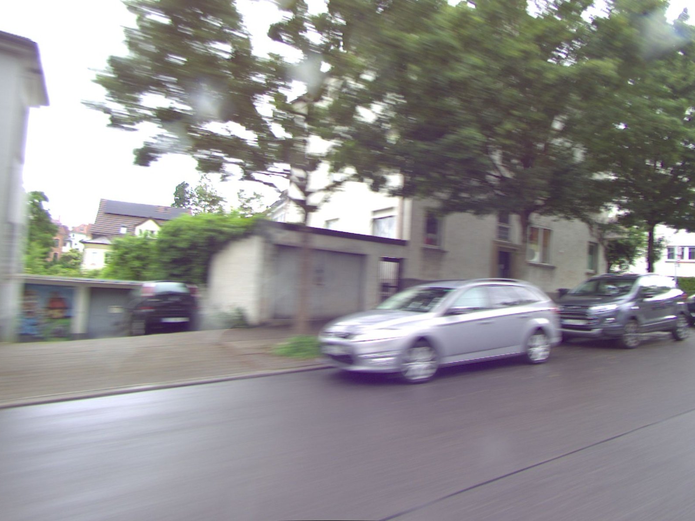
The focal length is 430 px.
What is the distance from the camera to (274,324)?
1144cm

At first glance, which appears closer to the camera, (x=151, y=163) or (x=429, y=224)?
(x=151, y=163)

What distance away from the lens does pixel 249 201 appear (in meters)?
29.4

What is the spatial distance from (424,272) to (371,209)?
3.22 m

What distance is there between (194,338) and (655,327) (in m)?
11.1

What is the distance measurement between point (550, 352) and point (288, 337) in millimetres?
5186

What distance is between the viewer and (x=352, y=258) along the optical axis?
1369 cm

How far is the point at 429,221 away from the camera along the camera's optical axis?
19058 millimetres

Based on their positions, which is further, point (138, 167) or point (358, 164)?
point (358, 164)

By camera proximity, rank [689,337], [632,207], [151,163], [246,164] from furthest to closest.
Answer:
[632,207]
[689,337]
[246,164]
[151,163]

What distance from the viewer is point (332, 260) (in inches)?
523

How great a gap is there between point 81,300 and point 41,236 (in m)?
38.5

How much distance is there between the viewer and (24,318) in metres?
15.2

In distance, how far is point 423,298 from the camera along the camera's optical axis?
841 centimetres

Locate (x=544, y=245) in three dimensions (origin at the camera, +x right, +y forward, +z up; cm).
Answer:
(867, 1910, 64)

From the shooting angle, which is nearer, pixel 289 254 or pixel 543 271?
pixel 289 254

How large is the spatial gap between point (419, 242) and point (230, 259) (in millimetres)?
6363

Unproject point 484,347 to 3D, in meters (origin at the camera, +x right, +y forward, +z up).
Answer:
(2.24, 7.07, -1.37)

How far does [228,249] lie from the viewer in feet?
42.8

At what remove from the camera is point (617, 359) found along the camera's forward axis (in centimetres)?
765

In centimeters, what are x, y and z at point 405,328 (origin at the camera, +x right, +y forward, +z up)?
(82, 613, -93)

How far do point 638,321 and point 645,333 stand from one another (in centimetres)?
202

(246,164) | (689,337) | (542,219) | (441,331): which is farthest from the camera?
(542,219)
